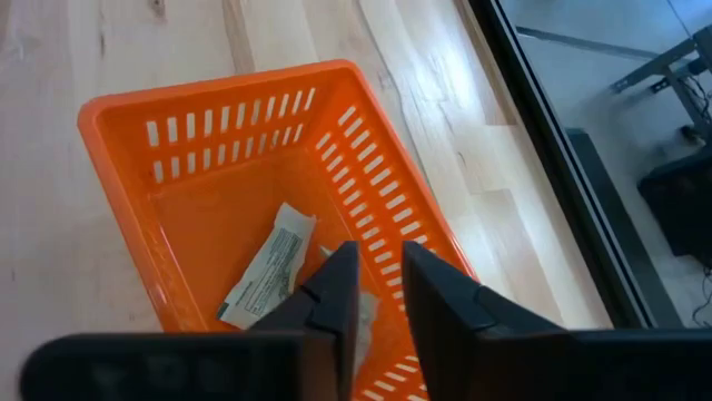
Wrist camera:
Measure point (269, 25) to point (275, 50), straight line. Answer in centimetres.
2.0 cm

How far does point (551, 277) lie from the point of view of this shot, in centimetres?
25.9 cm

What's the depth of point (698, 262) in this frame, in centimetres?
201.5 cm

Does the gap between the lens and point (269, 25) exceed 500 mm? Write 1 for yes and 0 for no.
0

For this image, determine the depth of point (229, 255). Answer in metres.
0.167 m

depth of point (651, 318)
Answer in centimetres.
26.7 cm

